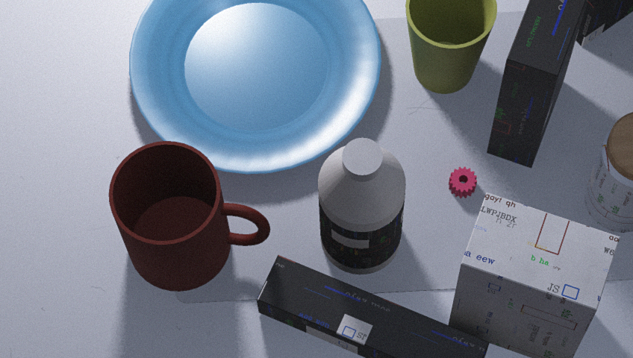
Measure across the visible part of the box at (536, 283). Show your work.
True size ~ 10.1 cm
Opposite edges: (463, 259), (598, 305)
Apparent size = sqrt((598 - 463)**2 + (305 - 259)**2) = 143 px
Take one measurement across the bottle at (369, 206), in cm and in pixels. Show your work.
True size ~ 6.5 cm
Opposite edges: (319, 206), (403, 206)
Apparent size = 403 - 319 = 84 px
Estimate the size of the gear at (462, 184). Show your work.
True size ~ 2.4 cm
Opposite edges: (462, 168), (462, 196)
Apparent size = 196 - 168 = 28 px
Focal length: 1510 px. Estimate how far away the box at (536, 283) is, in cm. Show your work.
Distance from the camera = focal length * true size / apparent size = 1510 * 10.1 / 143 = 106.7 cm
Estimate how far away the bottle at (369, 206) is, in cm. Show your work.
Distance from the camera = focal length * true size / apparent size = 1510 * 6.5 / 84 = 116.8 cm
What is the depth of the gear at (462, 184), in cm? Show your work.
Distance from the camera = focal length * true size / apparent size = 1510 * 2.4 / 28 = 129.4 cm
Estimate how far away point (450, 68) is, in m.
1.258
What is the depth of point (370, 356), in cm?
121.6
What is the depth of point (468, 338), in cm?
119.5
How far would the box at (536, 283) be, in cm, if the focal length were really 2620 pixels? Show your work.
Distance from the camera = focal length * true size / apparent size = 2620 * 10.1 / 143 = 185.0 cm
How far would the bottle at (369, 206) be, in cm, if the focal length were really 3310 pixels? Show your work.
Distance from the camera = focal length * true size / apparent size = 3310 * 6.5 / 84 = 256.1 cm
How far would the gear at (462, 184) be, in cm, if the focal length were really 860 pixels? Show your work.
Distance from the camera = focal length * true size / apparent size = 860 * 2.4 / 28 = 73.7 cm
